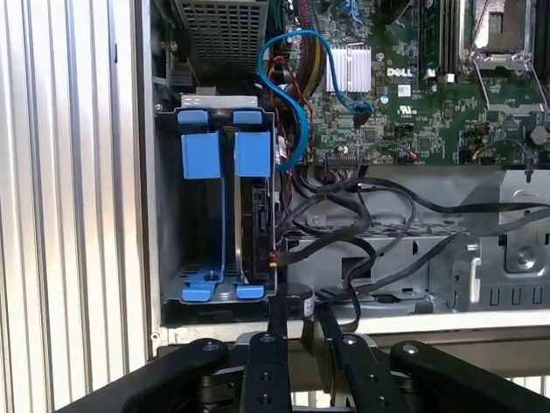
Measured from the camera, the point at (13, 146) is 32.6 cm away.
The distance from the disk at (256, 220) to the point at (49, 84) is 26.4 cm.
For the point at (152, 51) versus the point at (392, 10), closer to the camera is the point at (152, 51).
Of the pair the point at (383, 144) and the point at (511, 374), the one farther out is the point at (383, 144).
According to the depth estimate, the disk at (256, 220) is 21.6 cm from the camera.
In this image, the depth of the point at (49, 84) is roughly 32.7 cm.
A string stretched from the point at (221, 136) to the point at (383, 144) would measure 20.6 cm.
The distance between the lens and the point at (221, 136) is 21.5 cm.
